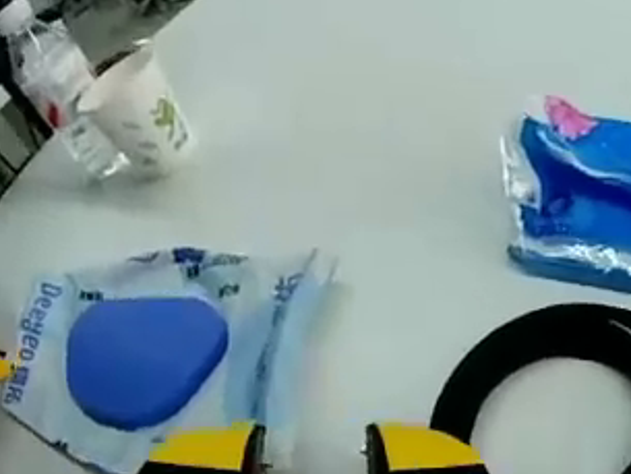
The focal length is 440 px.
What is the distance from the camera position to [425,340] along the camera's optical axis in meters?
0.176

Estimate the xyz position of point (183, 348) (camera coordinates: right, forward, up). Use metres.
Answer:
(-0.064, 0.201, -0.055)

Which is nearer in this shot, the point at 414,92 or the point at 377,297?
the point at 377,297

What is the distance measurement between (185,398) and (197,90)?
0.316 metres

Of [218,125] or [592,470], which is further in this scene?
[218,125]

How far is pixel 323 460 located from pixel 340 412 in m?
0.021

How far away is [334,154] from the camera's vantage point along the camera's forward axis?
27.0 centimetres

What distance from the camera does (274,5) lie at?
1.636 ft

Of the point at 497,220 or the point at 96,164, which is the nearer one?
the point at 497,220

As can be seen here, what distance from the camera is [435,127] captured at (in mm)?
254

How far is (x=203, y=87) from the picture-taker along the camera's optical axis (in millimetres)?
403

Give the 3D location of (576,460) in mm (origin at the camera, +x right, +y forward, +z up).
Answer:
(94, 122, -82)

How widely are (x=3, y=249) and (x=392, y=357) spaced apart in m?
0.393

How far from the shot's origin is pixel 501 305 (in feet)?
0.567

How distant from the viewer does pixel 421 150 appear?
0.809ft

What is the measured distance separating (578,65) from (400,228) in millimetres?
184

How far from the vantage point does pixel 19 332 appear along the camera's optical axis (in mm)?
249

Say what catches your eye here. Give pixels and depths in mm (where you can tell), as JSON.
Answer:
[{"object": "packet", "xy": [147, 361], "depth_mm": 201}, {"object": "coiled black cable", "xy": [609, 412]}]
